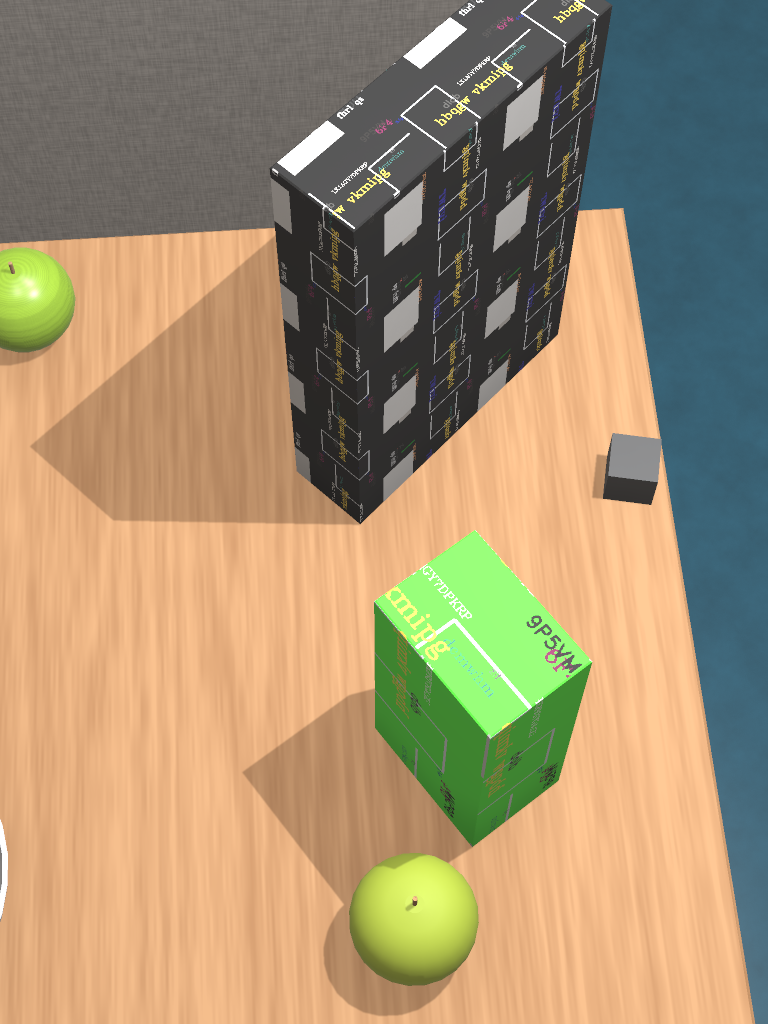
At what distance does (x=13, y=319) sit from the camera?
1.081 meters

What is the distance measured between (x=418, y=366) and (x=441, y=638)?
195 millimetres

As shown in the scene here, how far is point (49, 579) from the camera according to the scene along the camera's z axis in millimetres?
1056

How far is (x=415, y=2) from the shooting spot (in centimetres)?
149.9

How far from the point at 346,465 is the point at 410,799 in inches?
7.64

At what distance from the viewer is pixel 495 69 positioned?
847mm

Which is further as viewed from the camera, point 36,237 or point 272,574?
point 36,237

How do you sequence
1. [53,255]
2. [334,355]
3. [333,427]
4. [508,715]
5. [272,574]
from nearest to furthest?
[508,715] → [334,355] → [333,427] → [272,574] → [53,255]

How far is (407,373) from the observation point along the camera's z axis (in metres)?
0.971

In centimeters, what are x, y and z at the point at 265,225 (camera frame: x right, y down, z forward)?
(-11.9, -28.7, 176.5)

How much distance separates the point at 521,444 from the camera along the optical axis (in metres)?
1.098

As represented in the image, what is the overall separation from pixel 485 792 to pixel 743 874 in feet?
3.685

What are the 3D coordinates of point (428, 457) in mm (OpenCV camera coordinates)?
(27, -34, 1091)

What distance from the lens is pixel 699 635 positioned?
2067mm

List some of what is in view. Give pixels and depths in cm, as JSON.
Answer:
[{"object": "box", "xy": [432, 237], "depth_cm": 87.8}]

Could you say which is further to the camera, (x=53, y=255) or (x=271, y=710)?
(x=53, y=255)

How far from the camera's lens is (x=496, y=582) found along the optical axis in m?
0.857

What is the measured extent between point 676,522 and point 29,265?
120.4 cm
